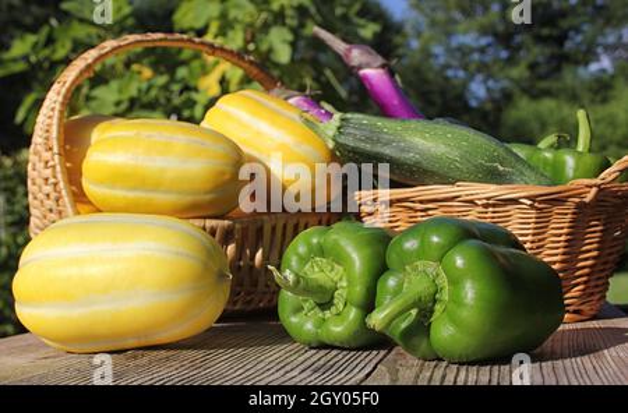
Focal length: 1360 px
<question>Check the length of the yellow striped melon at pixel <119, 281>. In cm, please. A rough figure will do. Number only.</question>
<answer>15</answer>
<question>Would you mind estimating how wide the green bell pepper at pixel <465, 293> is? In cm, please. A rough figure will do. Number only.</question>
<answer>10</answer>
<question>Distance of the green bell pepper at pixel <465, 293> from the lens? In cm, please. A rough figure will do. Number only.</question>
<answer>92</answer>
